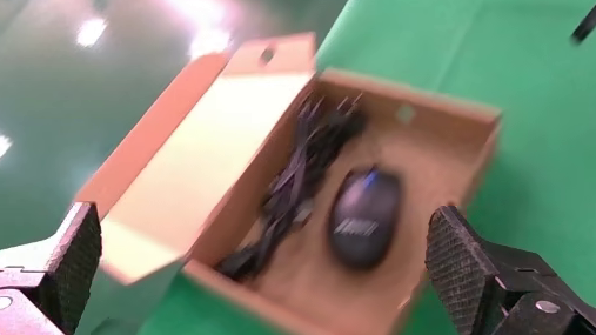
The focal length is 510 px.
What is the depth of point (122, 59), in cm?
212.5
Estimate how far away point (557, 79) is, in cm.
47.7
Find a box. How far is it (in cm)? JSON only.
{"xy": [178, 187], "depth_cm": 54.6}
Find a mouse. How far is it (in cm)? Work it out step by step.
Location: (365, 210)
Edges: (351, 267), (375, 167)
Size in the image = √((375 - 351)² + (267 - 167)²) = 103 px
True size ≈ 9.0 cm
Distance = focal length · true size / size in the image = 510 · 9.0 / 103 = 44.6 cm
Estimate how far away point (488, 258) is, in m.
0.125
